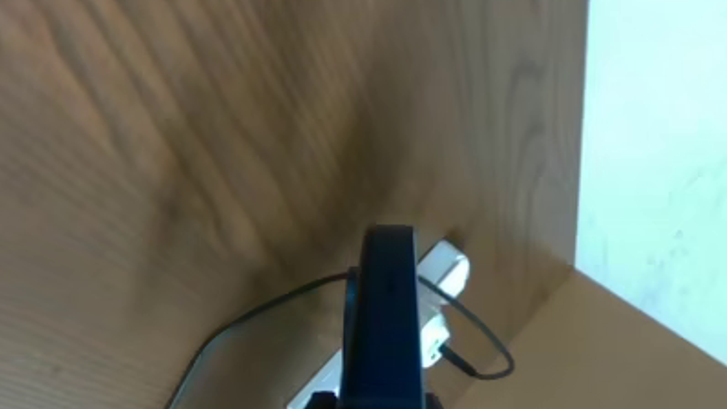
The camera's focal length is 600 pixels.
The surface at column 245, row 172 to the surface at column 514, row 41, how far? Answer in a sentence.

The Euclidean distance from the surface at column 245, row 172 to the surface at column 514, row 41 measures 24.0 cm.

Tell me the distance between the camera and the surface at column 587, row 30. Answer in a sentence.

The depth of the surface at column 587, row 30 is 52.3 cm.

From where this photo was taken, how far away is the surface at column 514, row 41? Answer in a sentence.

The distance between the lens and the surface at column 514, row 41 is 44.7 cm.

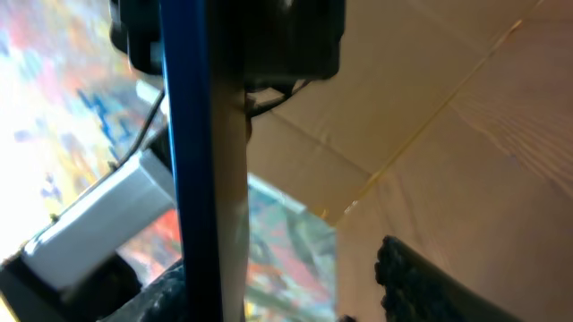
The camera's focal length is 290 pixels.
The surface at column 475, row 151 to the surface at column 264, row 295, how far? Answer in a sentence.

The Euclidean distance from the surface at column 475, row 151 to the surface at column 264, row 295 measures 91.8 cm.

Tell me the distance between the camera and the surface at column 78, row 34. Answer in a sentence.

The depth of the surface at column 78, row 34 is 81.3 cm.

From where this photo was taken, how far away is the surface at column 475, row 151? Answer in a sentence.

The distance between the lens and the surface at column 475, row 151 is 50.3 cm.

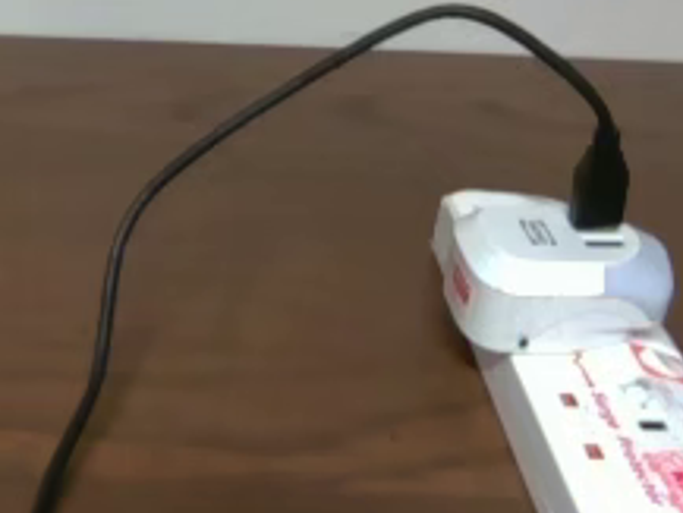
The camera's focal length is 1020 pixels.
The surface at column 127, row 162 to the surface at column 171, row 269, how far? Answer in a sentence.

The Euclidean distance from the surface at column 127, row 162 to the surface at column 171, row 269 measures 8.9 cm.

Tell me the distance between the camera and the surface at column 17, row 363. Answer in a sentence.

The depth of the surface at column 17, row 363 is 35.1 cm.

From where this photo was taken, how far away is the surface at column 369, row 272? Answer in a sentence.

The distance between the lens and the surface at column 369, row 272 is 42.6 cm.

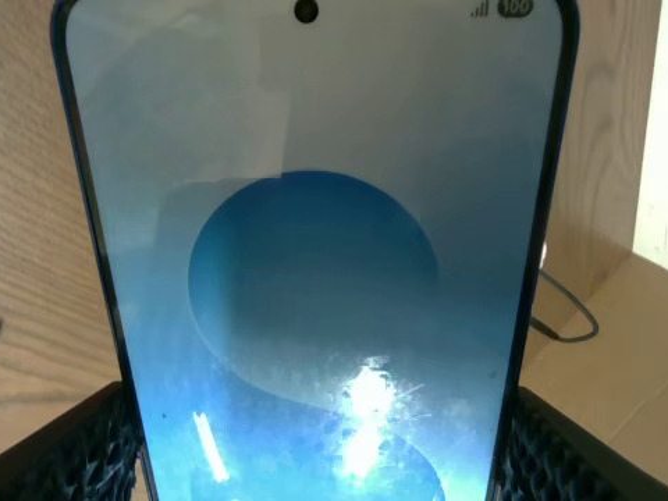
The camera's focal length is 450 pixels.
The surface at column 35, row 387 to the surface at column 497, row 180, how far? Answer in a sentence.

The Euclidean distance from the surface at column 35, row 387 to the surface at column 497, row 180 measures 26.9 cm.

Tell me the distance between the camera and the surface at column 77, row 427. Answer in a sentence.

The depth of the surface at column 77, row 427 is 7.0 cm.

From where this photo was taken, how far away is the surface at column 139, row 305? Answer in a sentence.

The distance between the lens and the surface at column 139, row 305 is 8.0 cm.

